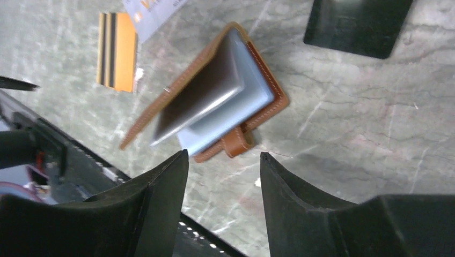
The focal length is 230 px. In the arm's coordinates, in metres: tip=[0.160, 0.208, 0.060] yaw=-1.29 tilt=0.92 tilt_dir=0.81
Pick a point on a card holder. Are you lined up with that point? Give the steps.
Card holder: pixel (236, 142)
Where the gripper would land if it went straight down: (254, 145)
Offset right in the picture ≈ -0.012 m
Offset up in the picture ≈ 0.002 m
Picture right, in the arm's axes = (cos(yaw), sin(yaw)) = (cos(-1.29), sin(-1.29)) = (0.277, -0.961)
Picture up, in the arm's axes = (-sin(yaw), cos(yaw)) = (0.961, 0.277)
Move = offset right × picture right + offset up × picture up = -0.012 × (0.277, -0.961) + 0.002 × (0.961, 0.277) = (-0.001, 0.012) m
New position = tip + move = (0.160, 0.208) + (-0.001, 0.012) = (0.159, 0.220) m
Distance to move = √((-0.001)² + 0.012²) = 0.012 m
Lined up (within 0.02 m)? 0.012 < 0.02, so yes
